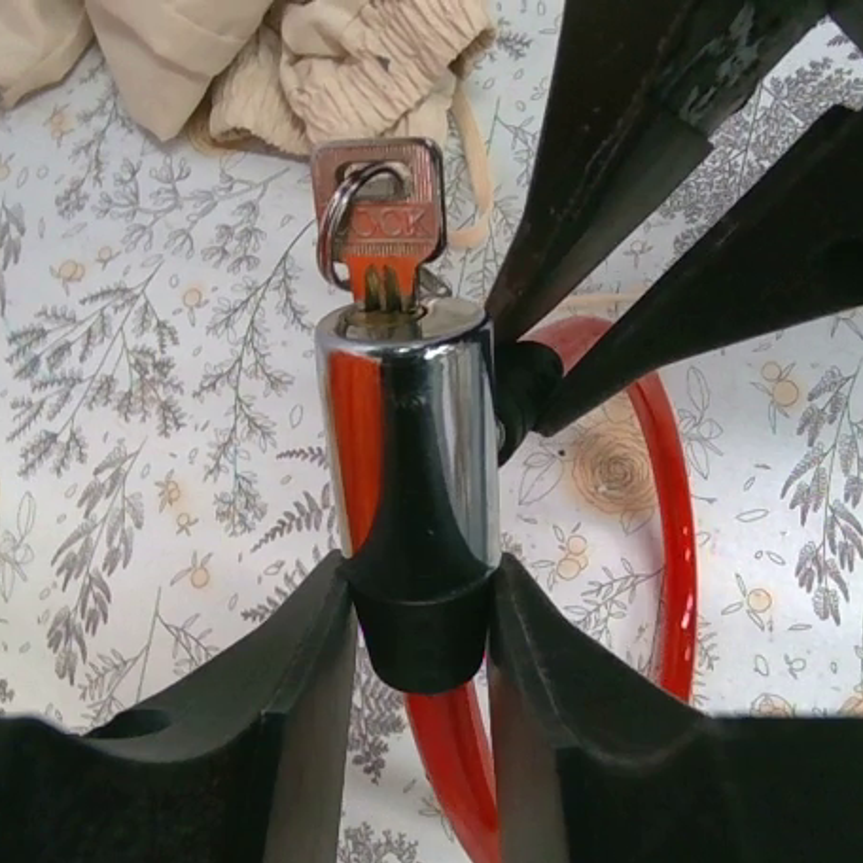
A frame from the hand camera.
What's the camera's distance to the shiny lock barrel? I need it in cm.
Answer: 10.8 cm
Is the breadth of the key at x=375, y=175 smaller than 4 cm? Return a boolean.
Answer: true
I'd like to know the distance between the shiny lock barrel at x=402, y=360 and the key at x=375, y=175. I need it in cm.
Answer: 2.7 cm
